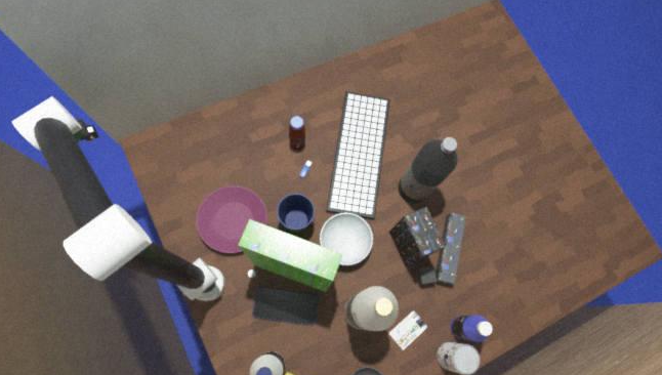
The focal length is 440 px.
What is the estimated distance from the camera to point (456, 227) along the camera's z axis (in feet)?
3.694

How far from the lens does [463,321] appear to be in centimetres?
100.5

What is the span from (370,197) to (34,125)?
731mm

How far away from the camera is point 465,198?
46.91 inches

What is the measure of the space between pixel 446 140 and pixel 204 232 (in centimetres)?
62.6

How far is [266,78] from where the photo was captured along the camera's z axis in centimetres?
123.0

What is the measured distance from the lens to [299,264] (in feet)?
2.700

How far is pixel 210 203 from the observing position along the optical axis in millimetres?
1128

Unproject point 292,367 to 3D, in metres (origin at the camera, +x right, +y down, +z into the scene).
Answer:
(-0.090, 0.431, 1.035)

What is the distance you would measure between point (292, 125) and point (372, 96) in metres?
0.293

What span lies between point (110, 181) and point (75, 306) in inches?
36.75

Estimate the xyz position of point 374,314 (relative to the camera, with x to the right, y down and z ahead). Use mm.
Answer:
(83, 239, 811)

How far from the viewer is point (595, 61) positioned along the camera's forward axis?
2146 mm

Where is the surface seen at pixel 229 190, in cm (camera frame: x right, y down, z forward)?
(-25.9, 0.8, 113.7)

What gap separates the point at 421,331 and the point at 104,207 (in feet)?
2.637

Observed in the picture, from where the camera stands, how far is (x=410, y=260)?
105.8 cm

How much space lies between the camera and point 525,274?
1.137 m
